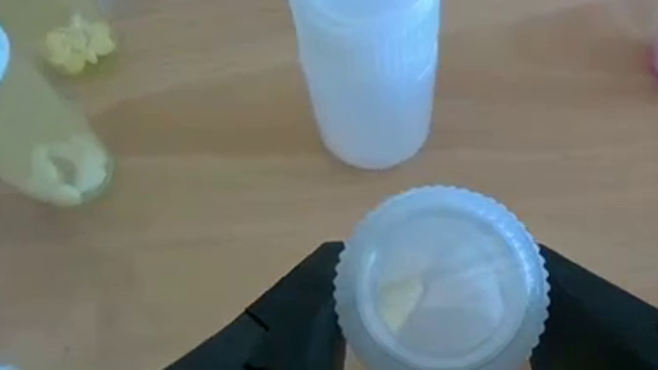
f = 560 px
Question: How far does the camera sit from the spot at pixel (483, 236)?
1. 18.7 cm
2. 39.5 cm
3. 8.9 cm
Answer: 3

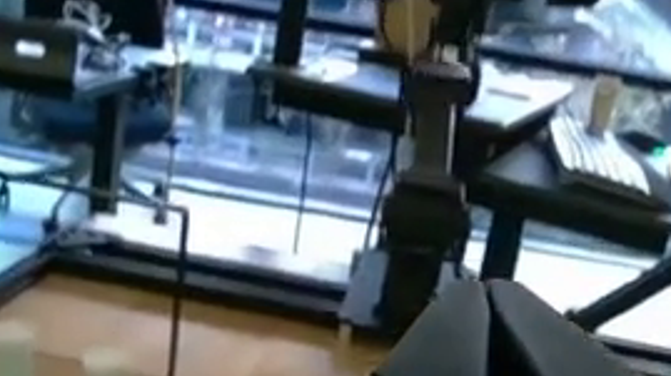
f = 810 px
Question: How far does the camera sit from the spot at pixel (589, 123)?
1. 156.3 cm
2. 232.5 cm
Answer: 1

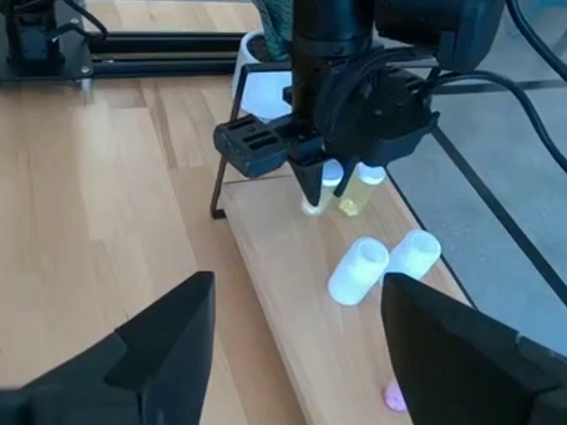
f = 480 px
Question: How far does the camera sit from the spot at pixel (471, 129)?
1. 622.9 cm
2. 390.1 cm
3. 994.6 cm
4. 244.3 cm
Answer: 4

